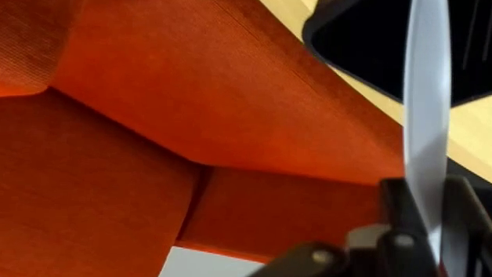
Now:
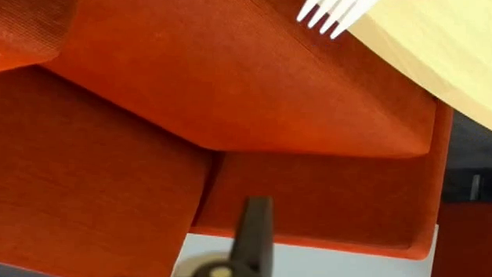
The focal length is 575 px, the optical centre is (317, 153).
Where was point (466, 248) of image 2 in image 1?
hidden
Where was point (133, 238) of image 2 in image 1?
[116, 252]
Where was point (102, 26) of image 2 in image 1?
[94, 44]
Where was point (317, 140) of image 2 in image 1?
[308, 164]
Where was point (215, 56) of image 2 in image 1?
[208, 81]
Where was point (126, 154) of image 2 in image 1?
[113, 167]
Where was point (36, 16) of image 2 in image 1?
[25, 50]
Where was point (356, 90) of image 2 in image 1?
[350, 121]
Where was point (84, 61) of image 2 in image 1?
[74, 74]
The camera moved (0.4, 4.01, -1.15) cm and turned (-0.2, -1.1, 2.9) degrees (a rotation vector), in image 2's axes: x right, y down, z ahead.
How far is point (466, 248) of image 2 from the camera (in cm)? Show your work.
Same point in image 1: hidden, so can't triangulate
Depth ~ 215.0 cm
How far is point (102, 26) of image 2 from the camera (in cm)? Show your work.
Same point in image 1: (94, 44)
Lens distortion: small
With the camera's turn undone = (94, 44) rotated by (0.2, 1.1, -2.9) degrees = (101, 54)
Shift in y = 54 - 26 = 28 px
Pixels from centre = 54 - 153 = -99 px
Depth = (focal length * move down - pixels from centre * move ahead) / shift = (575 * 4.01 - (-99) * (-1.15)) / 28 = (2305.75 - 113.85) / 28 = 2191.9 / 28 = 78.3 cm
